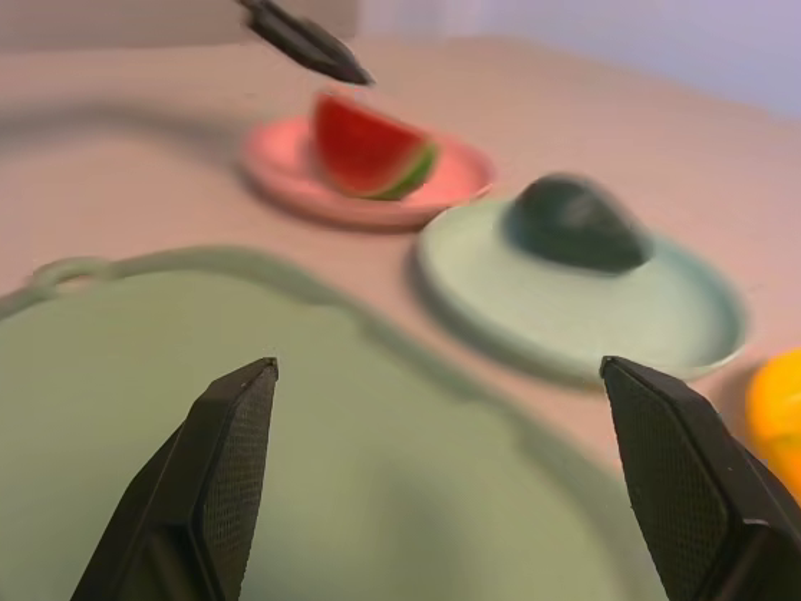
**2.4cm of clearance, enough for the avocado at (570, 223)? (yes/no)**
no

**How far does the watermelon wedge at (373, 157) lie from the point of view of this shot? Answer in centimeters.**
38.2

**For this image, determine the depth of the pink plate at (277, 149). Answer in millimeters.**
442

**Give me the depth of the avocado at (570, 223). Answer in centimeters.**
34.0

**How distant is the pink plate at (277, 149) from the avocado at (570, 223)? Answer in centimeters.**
23.6

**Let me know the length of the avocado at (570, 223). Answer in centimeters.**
8.5

